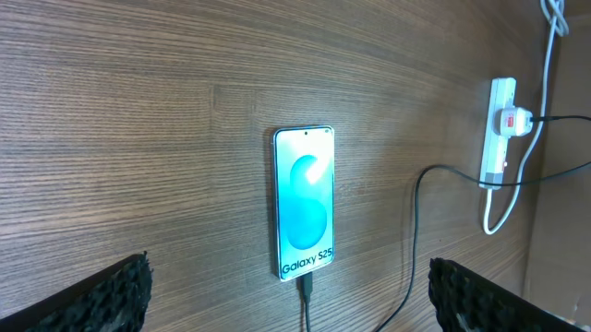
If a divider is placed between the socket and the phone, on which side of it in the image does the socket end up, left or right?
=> right
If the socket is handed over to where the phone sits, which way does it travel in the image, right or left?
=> left
